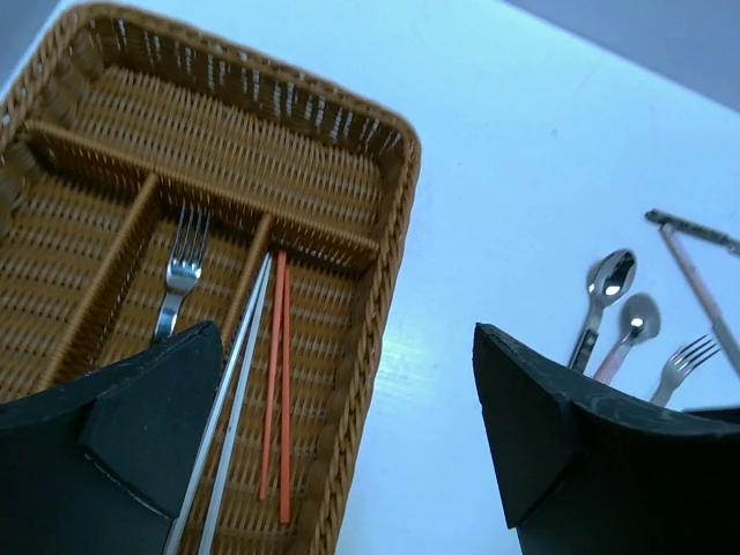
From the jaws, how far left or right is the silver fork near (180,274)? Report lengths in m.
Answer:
Left by 0.133 metres.
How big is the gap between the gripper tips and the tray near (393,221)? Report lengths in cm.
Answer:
22.0 centimetres.
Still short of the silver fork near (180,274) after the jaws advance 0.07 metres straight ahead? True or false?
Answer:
True.
